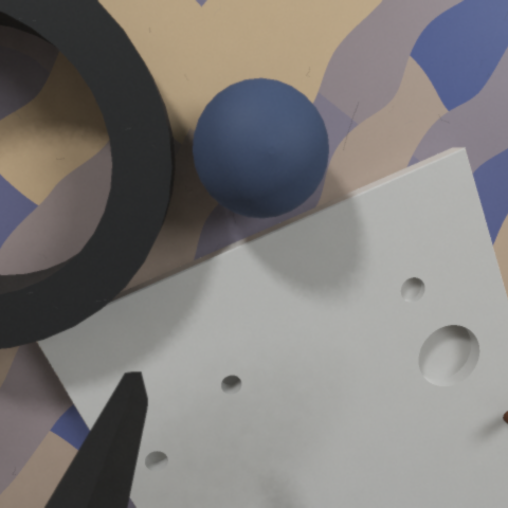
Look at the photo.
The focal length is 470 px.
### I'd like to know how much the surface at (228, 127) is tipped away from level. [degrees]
37

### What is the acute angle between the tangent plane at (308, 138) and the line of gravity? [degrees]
56

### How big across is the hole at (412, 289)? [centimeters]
1

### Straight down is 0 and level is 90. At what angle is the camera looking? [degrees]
14

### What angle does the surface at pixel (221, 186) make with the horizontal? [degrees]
53

